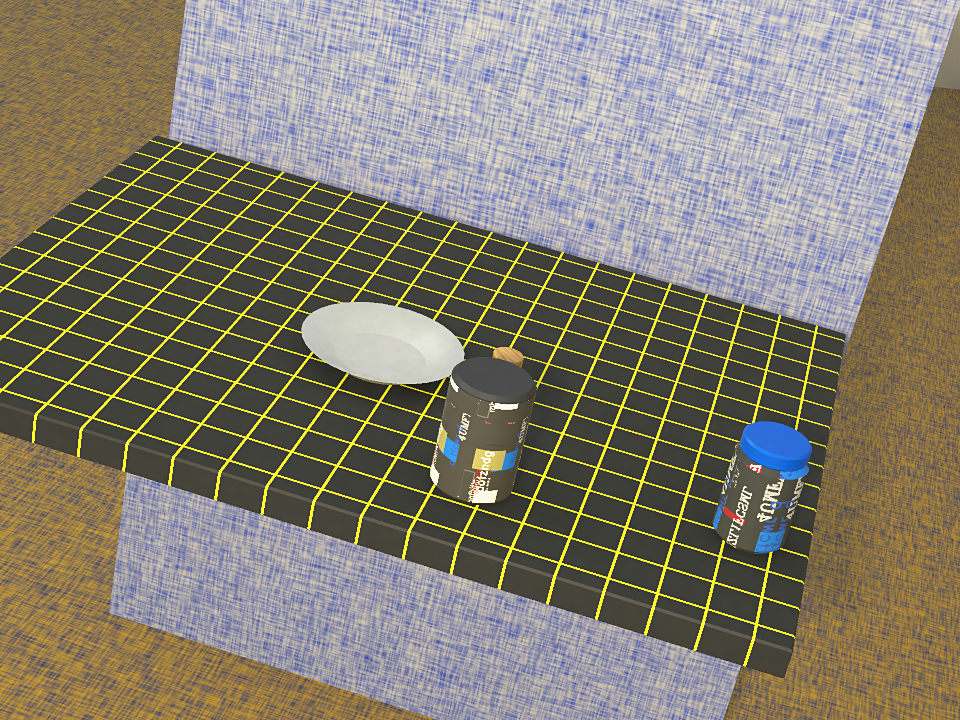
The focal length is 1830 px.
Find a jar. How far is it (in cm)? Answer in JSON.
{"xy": [762, 487], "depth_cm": 156.6}
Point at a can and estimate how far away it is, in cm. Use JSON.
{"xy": [482, 430], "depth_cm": 154.4}
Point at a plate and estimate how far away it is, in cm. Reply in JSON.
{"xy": [382, 343], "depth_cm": 179.9}
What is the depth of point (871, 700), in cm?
273.8
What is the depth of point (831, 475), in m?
3.31
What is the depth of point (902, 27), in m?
1.96
